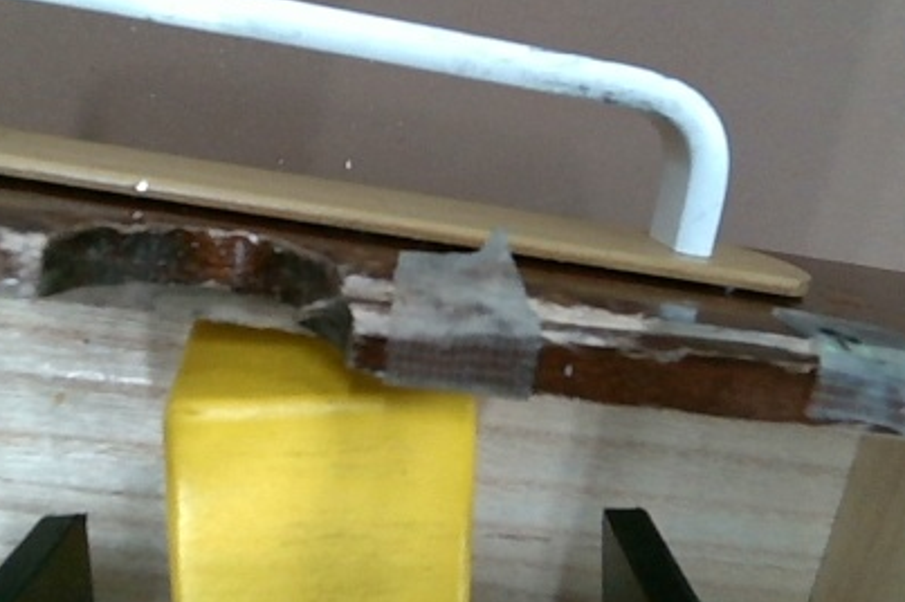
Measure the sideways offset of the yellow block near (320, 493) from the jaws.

Left: 0.2 cm

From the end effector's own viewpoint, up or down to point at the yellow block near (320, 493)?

Up

